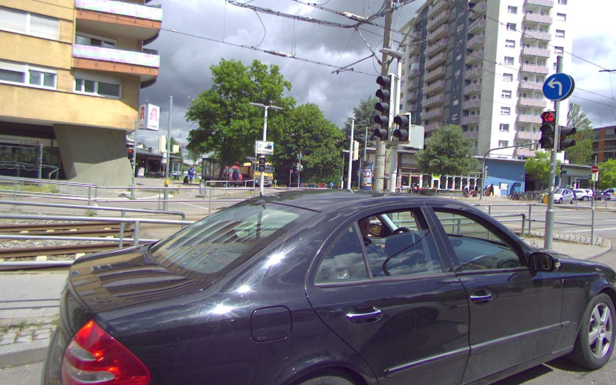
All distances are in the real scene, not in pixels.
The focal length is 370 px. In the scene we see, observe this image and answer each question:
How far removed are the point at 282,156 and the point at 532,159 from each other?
36.6 meters

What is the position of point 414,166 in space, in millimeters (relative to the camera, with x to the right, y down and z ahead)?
(16738, -3952, 59339)

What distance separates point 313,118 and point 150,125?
42671mm

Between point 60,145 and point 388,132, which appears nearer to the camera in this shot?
point 388,132

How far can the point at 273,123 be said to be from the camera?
1343 inches

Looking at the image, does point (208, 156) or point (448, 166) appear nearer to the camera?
point (208, 156)

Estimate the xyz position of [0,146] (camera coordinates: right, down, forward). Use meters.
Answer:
(-19.77, -2.82, 23.50)

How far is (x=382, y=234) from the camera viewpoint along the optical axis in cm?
404

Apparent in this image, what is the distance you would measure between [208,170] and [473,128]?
177 feet

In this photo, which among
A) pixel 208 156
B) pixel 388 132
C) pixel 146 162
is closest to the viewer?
pixel 388 132

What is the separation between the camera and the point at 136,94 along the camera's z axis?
76.8 feet

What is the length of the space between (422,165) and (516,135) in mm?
25196

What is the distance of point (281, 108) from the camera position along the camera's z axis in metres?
32.4

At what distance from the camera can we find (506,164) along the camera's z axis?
61.8 metres

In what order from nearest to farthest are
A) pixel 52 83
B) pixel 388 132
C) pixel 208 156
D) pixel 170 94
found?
pixel 388 132
pixel 170 94
pixel 52 83
pixel 208 156

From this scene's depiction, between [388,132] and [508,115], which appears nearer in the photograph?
[388,132]

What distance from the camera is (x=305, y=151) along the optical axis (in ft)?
214

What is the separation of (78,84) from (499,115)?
209ft

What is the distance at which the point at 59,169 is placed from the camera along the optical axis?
25.2 meters

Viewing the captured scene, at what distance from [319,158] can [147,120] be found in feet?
128

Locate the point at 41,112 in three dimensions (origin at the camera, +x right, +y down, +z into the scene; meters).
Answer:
(-15.32, -4.43, 21.04)

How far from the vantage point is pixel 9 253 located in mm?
6845

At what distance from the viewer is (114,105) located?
22.8 metres
